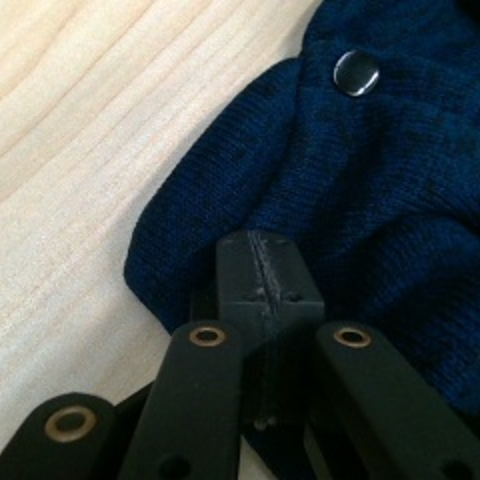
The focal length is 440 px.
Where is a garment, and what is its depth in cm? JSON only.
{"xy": [431, 201], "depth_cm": 10.3}
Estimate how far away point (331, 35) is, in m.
0.128
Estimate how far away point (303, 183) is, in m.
0.100
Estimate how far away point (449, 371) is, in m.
0.073
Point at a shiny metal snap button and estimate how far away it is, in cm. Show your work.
Position in the image: (357, 71)
Edges: (346, 94), (366, 55)
Apparent size = √((366 − 346)² + (94 − 55)²) = 44 px
Actual size ≈ 1.2 cm
Depth = focal length × actual size / apparent size = 440 × 1.2 / 44 = 12.0 cm
